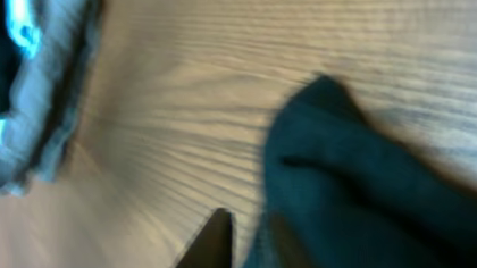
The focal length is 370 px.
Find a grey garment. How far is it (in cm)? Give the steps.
Location: (41, 122)
Endpoints: (17, 77), (78, 94)
Size in the image = sqrt((78 - 17)^2 + (94 - 77)^2) = 63 px
Actual size: about 6.9 cm
Distance from the camera = focal length * actual size / size in the image = 370 * 6.9 / 63 = 40.5 cm
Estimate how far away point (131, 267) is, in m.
0.30
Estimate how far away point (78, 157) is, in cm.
42.4
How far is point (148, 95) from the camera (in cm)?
31.0
